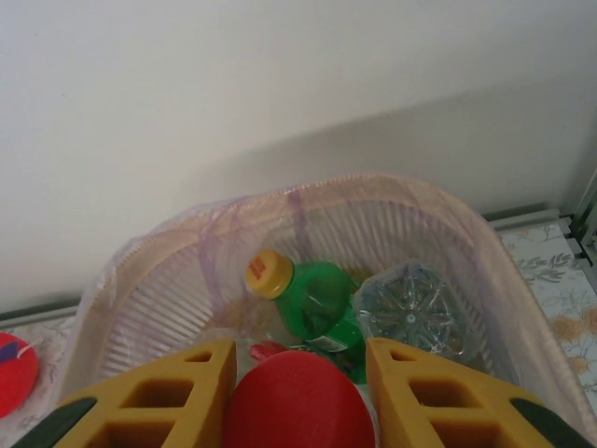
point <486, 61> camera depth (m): 0.323
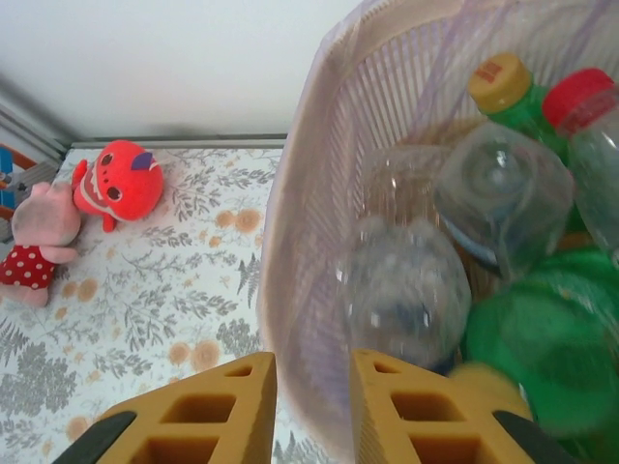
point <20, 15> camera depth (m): 0.537
